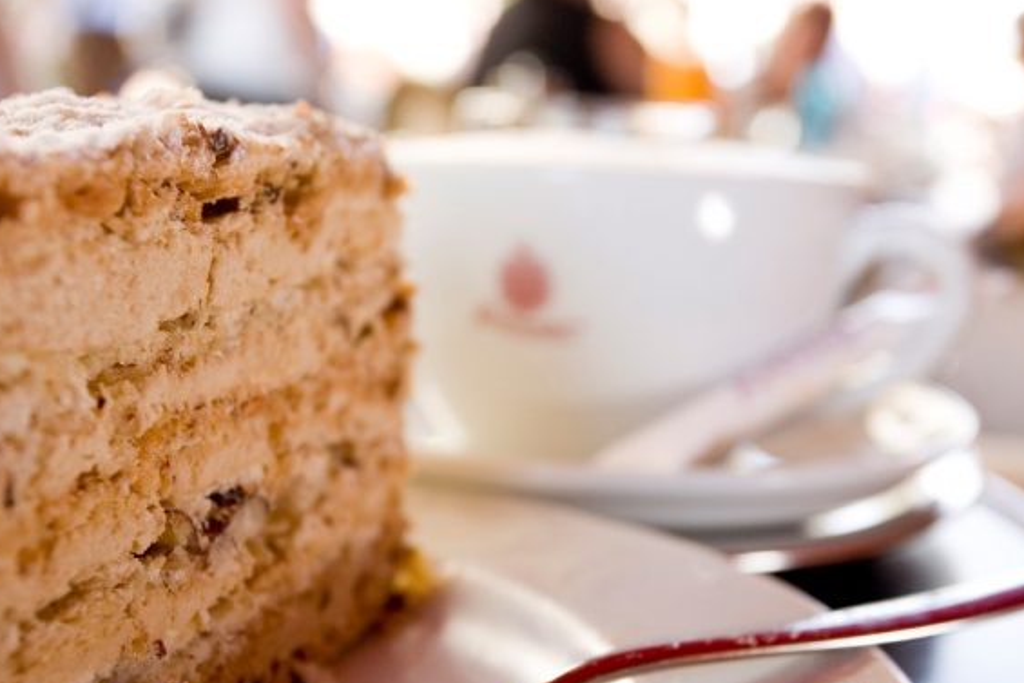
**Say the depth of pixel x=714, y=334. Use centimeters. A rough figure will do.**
About 32 centimetres from the camera.

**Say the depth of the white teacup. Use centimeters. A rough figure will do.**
About 31 centimetres from the camera.

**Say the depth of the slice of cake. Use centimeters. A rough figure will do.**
About 18 centimetres from the camera.

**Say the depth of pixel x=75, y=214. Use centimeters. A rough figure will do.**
About 18 centimetres from the camera.

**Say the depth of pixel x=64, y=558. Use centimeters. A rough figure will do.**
About 19 centimetres from the camera.

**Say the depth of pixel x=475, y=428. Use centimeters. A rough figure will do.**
About 33 centimetres from the camera.

